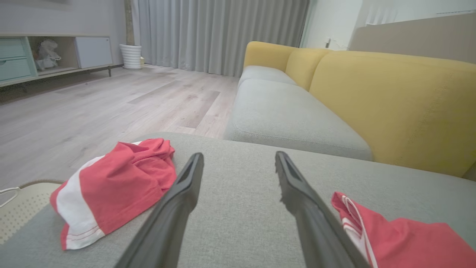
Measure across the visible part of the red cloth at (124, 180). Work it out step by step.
Physical span ≈ 18.8 cm
Opposite edges: (65, 219), (173, 149)
Span in pixels = √((173 − 65)² + (219 − 149)²) = 129 px
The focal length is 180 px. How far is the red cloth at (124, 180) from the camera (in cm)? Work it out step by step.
Depth = focal length × physical span / span in pixels = 180 × 18.8 / 129 = 26.2 cm
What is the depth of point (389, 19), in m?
1.483
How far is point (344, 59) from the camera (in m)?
1.105
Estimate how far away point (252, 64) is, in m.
2.799
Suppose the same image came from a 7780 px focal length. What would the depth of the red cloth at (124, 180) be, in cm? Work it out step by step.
Depth = focal length × physical span / span in pixels = 7780 × 18.8 / 129 = 1133.8 cm
